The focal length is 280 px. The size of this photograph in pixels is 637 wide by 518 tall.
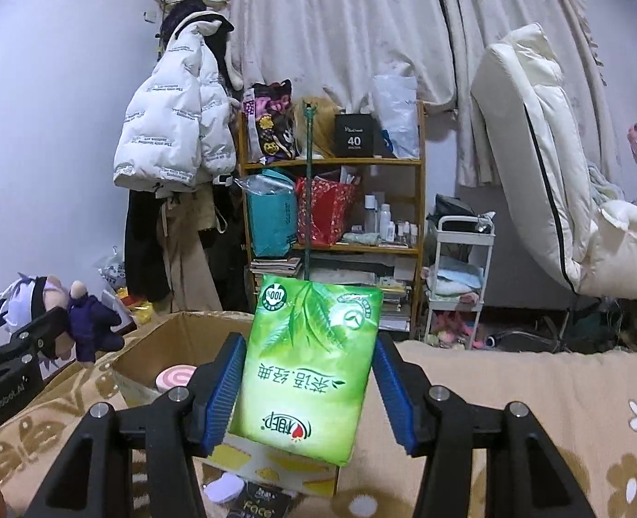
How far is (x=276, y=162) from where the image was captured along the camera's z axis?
3.384 feet

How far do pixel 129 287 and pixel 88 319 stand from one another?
1040 mm

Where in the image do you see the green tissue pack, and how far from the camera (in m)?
(310,370), 0.101 m

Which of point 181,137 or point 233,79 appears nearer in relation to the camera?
point 181,137

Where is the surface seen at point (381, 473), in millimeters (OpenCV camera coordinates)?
(70, 226, 232)

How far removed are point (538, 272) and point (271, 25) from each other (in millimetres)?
1779

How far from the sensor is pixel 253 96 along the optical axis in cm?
90.8

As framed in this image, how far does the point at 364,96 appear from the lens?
98.9 centimetres

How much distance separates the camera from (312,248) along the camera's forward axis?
1.084 metres

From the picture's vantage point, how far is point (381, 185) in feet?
4.028

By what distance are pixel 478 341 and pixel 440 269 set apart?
445mm

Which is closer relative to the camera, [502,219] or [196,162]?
[196,162]

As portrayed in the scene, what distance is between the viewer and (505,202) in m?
1.065

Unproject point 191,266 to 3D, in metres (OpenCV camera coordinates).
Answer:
(-0.528, 0.031, 1.102)

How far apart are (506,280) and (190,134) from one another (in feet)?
4.871

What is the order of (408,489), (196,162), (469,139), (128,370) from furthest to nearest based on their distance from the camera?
(469,139)
(196,162)
(128,370)
(408,489)

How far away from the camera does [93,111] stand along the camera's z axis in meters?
0.823

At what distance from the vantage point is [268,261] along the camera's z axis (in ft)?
3.673

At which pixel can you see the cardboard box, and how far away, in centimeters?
[145,351], 27.9 centimeters
